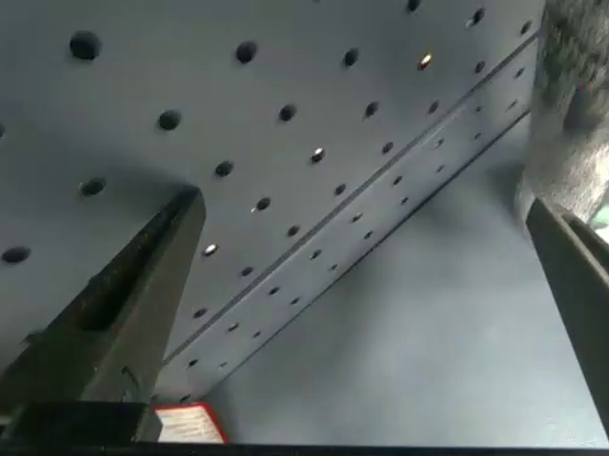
### Guess how far point x=377, y=324 is from the lens. Report lengths in cm.
21 centimetres or so.

### camera distance: point x=118, y=319 less than point x=566, y=408?
yes

### Which object lies further away from the lens, point x=164, y=266 or point x=67, y=354?
I think point x=164, y=266.

